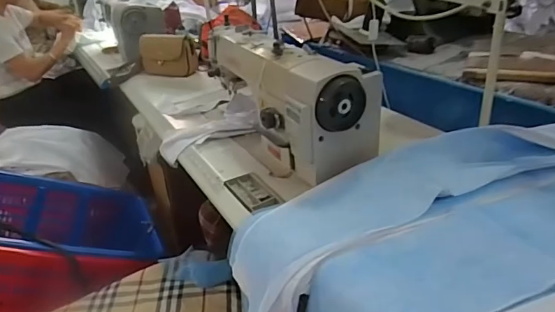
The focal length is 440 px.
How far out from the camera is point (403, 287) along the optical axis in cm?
55.3

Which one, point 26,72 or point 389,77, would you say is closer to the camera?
point 389,77

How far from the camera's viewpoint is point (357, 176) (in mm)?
763

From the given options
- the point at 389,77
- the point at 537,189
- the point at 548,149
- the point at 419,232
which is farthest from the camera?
the point at 389,77

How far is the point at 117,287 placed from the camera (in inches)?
41.45

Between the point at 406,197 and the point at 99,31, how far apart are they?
1.95 meters

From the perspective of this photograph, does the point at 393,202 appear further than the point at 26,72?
No

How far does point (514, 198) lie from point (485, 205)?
0.149 feet

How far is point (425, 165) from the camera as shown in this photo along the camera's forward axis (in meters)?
0.75

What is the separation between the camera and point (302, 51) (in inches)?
33.48

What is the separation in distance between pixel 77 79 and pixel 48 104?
7.56 inches

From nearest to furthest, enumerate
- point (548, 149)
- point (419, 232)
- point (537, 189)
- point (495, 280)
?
point (495, 280)
point (419, 232)
point (537, 189)
point (548, 149)

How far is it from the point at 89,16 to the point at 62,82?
465 mm

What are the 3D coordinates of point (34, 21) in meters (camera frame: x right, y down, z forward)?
(-1.254, -0.696, 2.157)

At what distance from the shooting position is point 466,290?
54.5 centimetres

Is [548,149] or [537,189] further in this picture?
[548,149]

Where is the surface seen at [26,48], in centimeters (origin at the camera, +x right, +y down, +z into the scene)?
(-114.1, -49.0, 189.8)

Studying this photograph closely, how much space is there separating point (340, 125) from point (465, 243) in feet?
0.90

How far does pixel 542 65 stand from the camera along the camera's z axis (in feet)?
3.96

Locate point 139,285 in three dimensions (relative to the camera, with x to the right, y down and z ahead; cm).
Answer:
(-34.3, 32.1, 105.1)

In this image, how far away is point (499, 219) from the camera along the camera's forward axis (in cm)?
67.0

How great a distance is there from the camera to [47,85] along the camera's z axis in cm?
212.1

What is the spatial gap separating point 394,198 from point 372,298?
0.20m
